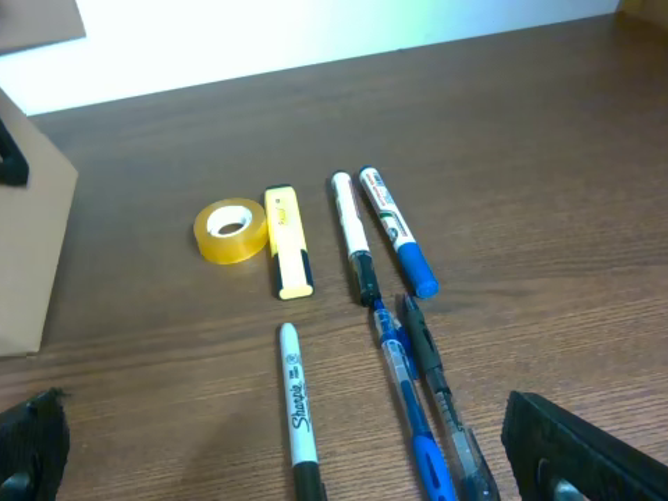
To reach the tape roll seen at (x=227, y=248), does the Sharpie pen seen at (x=347, y=208) need to go left or right, judging by the image? left
Does the tape roll seen at (x=227, y=248) lie closer to the camera than the dark pen seen at (x=468, y=447), or farther from it? farther
If the dark pen seen at (x=468, y=447) were moved to the right, would it end up farther from the gripper? (yes/no) yes
Looking at the picture, would you say the tape roll seen at (x=227, y=248) is left or right of the blue pen seen at (x=412, y=259)? left
The dark pen seen at (x=468, y=447) is staying where it is; to get the Sharpie pen seen at (x=347, y=208) there, must it go farther from the camera or closer to it? closer
